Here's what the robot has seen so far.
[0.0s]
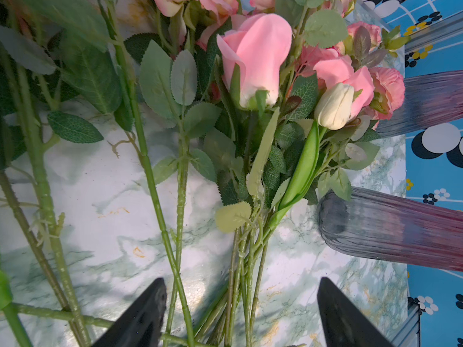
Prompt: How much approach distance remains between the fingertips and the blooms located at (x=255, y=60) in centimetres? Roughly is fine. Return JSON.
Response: {"result_cm": 11}

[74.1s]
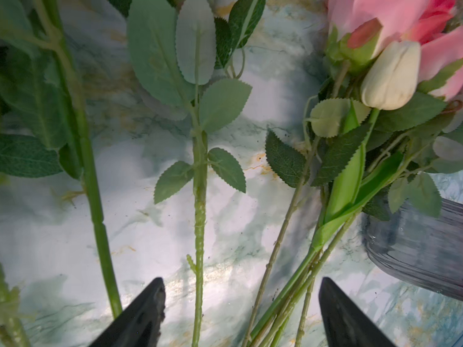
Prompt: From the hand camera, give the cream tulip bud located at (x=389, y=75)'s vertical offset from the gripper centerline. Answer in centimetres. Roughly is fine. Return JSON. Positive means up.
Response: {"up_cm": 8}

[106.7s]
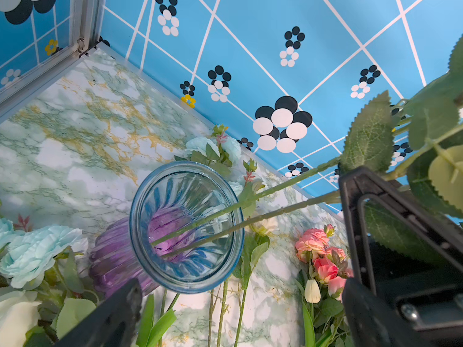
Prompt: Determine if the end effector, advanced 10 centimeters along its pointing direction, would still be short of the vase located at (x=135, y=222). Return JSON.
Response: {"result": false}

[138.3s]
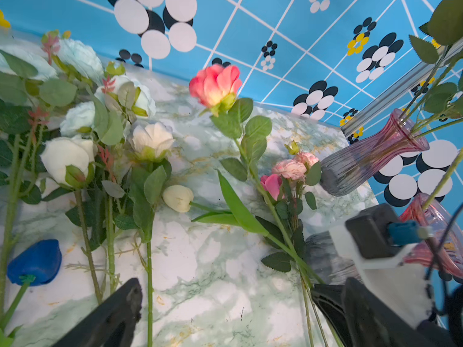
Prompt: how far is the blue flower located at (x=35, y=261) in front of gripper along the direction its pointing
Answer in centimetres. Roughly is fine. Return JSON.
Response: {"result_cm": 8}

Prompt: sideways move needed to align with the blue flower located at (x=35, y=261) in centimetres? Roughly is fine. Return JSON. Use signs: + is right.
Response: {"right_cm": -20}

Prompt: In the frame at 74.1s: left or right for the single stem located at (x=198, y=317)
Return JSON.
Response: {"result": "left"}

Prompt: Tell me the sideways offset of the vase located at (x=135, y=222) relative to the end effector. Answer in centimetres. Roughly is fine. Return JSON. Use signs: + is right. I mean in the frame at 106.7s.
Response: {"right_cm": -7}

